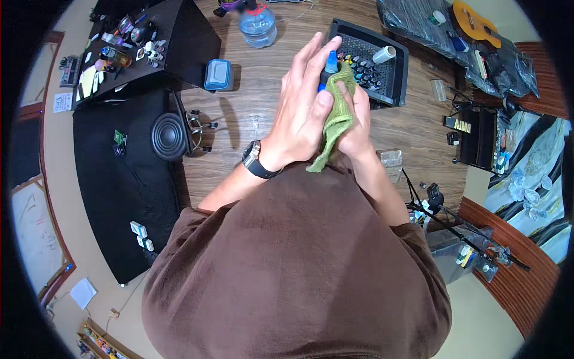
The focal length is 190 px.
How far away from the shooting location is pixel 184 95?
120.4 cm

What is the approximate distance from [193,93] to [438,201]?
2602mm

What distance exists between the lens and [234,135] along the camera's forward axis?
1.333 metres

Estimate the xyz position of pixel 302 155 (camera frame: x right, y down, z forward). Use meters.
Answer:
(0.011, -0.028, 0.229)

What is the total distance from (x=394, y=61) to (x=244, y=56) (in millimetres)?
1113

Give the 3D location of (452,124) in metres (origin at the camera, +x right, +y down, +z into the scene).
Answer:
(1.635, -0.552, 1.325)

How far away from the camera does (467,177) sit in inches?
60.06

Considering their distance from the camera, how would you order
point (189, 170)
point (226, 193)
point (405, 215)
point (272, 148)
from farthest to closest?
point (189, 170) > point (405, 215) > point (226, 193) > point (272, 148)

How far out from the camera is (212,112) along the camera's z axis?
1263 mm

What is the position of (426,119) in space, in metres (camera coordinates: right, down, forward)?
(1.348, -0.595, 1.460)

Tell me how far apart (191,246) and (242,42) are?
1555 millimetres

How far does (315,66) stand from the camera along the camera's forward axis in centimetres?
17.1

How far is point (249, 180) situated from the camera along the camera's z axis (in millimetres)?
279

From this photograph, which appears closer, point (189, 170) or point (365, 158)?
point (365, 158)

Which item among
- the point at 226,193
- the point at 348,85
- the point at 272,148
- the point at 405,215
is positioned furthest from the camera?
the point at 405,215

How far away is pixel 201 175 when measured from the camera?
1.398m

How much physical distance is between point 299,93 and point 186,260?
0.761 feet

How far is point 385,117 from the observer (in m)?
1.404

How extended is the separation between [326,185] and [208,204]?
0.703 ft

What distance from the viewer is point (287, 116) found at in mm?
220

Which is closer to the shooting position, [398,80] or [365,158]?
[365,158]

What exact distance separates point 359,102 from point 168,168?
4.365ft

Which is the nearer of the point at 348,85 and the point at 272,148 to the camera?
the point at 348,85
